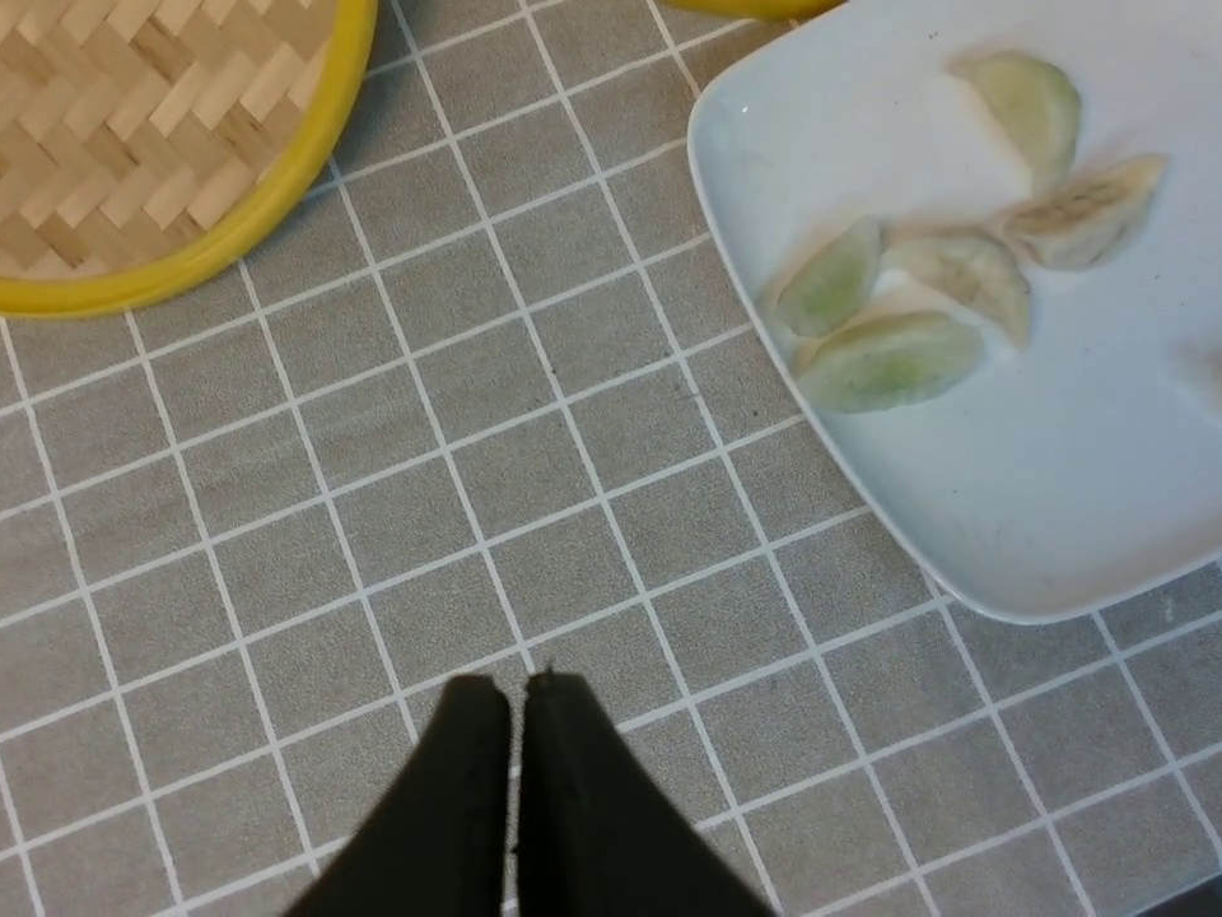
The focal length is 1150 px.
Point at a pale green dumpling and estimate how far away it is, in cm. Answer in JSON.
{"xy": [826, 291], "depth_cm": 40.8}
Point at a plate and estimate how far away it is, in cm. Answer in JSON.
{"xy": [1076, 479], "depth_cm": 40.3}
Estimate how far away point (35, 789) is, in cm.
40.9
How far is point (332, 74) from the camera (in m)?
0.419
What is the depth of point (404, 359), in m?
0.435
